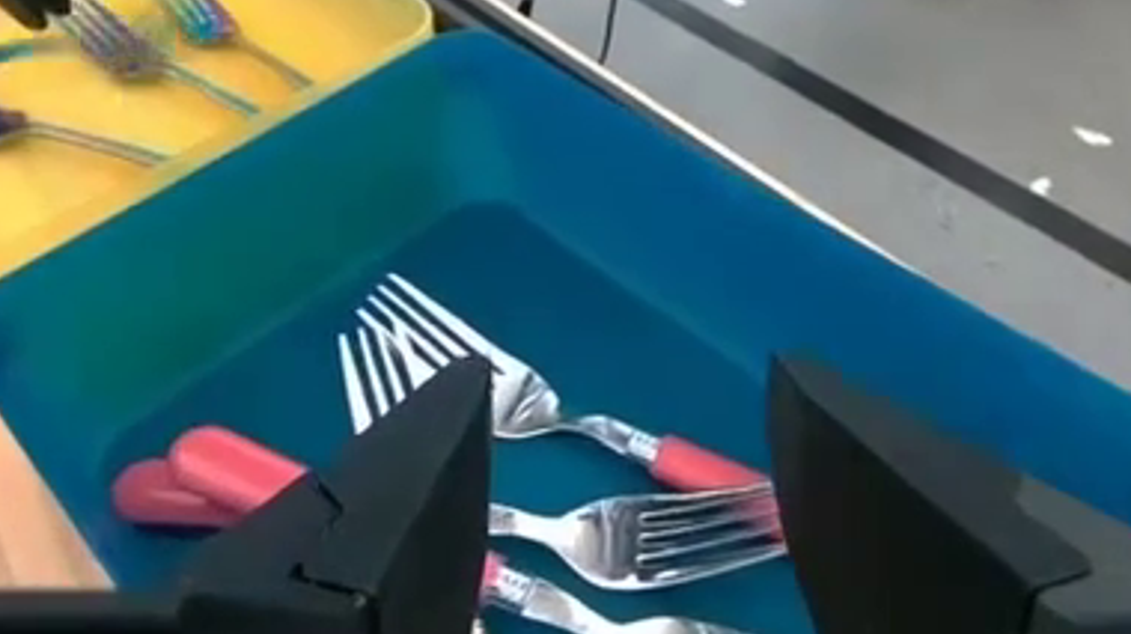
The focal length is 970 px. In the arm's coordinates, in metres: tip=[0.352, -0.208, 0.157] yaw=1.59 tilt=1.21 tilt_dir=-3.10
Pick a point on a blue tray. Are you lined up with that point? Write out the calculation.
Blue tray: at (915, 355)
Going straight down, the gripper lands: below the picture
Gap right in the picture ≈ 0.079 m
Gap up in the picture ≈ 0.100 m
Picture right, in the arm's axes = (cos(yaw), sin(yaw)) = (cos(1.59), sin(1.59)) = (-0.019, 1.000)
Picture up, in the arm's axes = (-sin(yaw), cos(yaw)) = (-1.000, -0.019)
Move = gap right · picture right + gap up · picture up = 0.079 · (-0.019, 1.000) + 0.100 · (-1.000, -0.019) = (-0.102, 0.077) m
Goal = tip + move = (0.352, -0.208) + (-0.102, 0.077) = (0.250, -0.131) m
Length of the move = √((-0.102)² + 0.077²) = 0.128 m
Lined up (within 0.02 m)? 0.128 ≥ 0.02, so no
